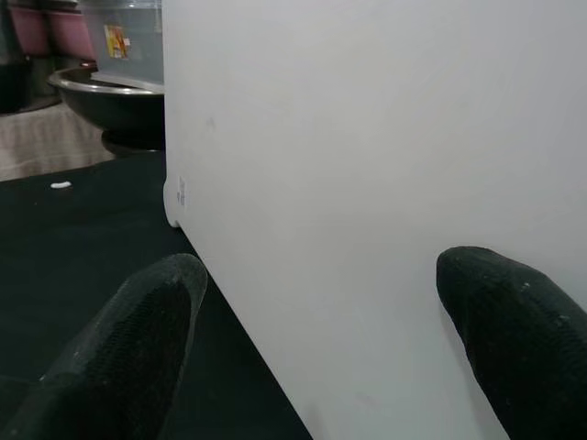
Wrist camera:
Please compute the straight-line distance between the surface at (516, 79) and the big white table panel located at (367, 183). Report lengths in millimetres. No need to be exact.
around 58 mm
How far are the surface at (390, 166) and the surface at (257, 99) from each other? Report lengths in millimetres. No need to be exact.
around 100 mm
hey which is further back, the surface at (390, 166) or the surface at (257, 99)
the surface at (257, 99)
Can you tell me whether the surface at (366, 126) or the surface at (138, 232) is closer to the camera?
the surface at (366, 126)
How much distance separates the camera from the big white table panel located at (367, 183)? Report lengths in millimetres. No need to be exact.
around 139 mm
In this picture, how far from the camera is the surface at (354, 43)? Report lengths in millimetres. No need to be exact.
around 138 mm
